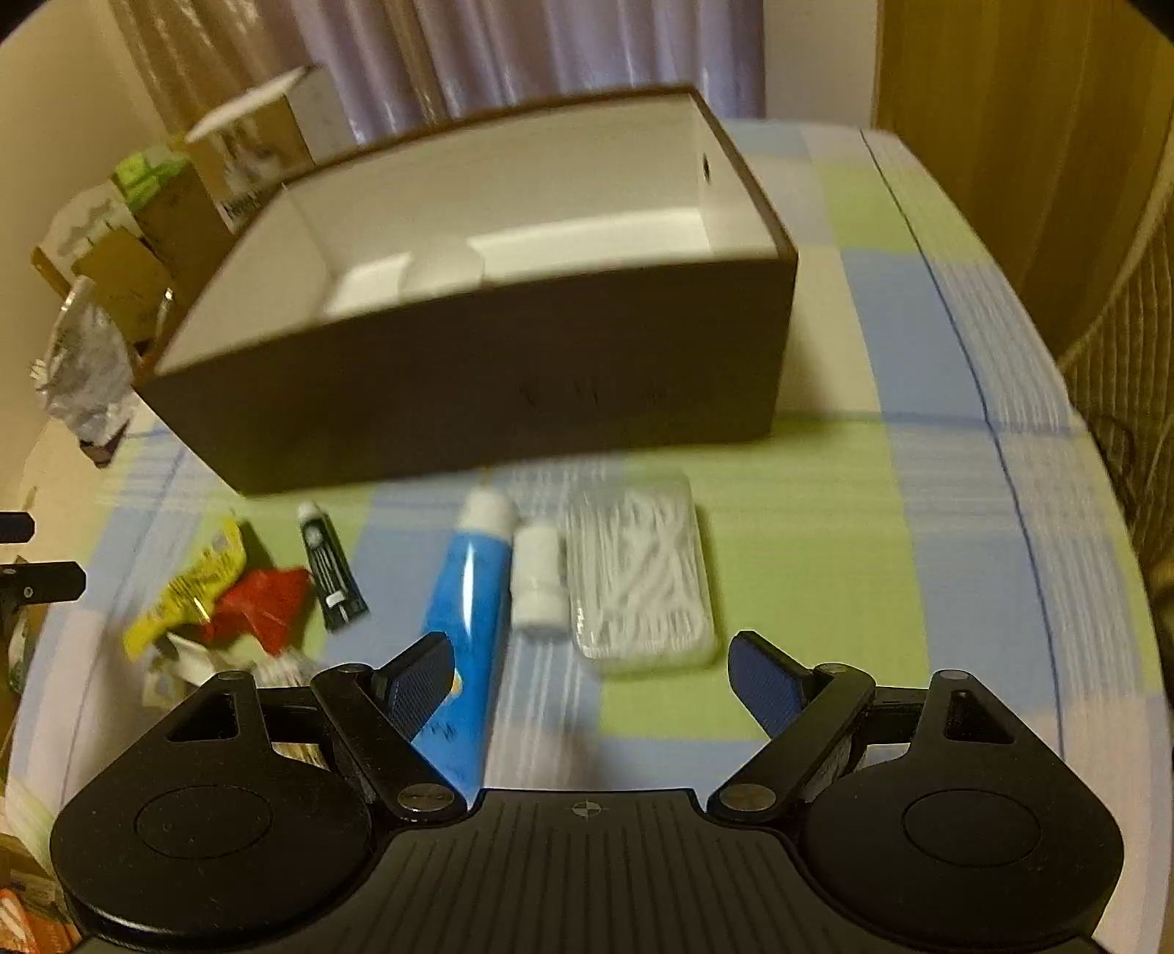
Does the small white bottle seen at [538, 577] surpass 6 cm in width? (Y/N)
N
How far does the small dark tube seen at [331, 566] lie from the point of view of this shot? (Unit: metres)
0.274 m
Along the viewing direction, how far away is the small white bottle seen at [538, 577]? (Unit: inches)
9.4 in
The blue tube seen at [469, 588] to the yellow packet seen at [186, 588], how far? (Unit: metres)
0.182 m
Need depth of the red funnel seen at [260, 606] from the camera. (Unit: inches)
9.7 in
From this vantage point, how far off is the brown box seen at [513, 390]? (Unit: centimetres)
24.7 cm
